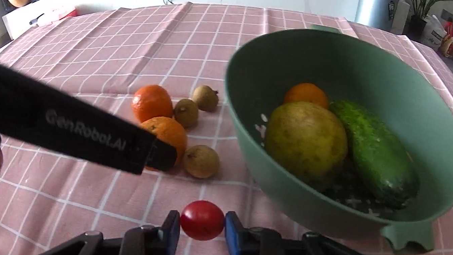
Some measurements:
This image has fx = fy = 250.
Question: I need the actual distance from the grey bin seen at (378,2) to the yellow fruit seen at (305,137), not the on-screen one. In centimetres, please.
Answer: 145.7 centimetres

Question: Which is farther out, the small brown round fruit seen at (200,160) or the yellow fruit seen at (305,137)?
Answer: the small brown round fruit

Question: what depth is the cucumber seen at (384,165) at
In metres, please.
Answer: 0.117 metres

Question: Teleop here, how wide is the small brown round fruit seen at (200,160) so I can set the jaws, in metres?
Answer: 0.028 metres

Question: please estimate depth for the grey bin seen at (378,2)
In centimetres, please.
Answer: 93.5 centimetres

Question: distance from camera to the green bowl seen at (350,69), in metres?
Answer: 0.210 metres

